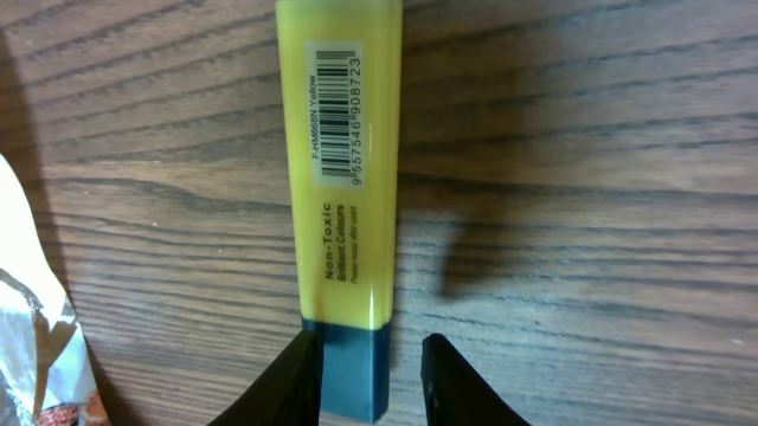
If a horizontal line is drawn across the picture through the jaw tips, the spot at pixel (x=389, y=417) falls below it.
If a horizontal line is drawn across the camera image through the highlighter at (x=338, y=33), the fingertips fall below it.
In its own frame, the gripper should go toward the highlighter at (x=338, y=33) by 0.007 meters to the left and 0.072 meters up.
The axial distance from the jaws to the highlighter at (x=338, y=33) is 0.009 meters.
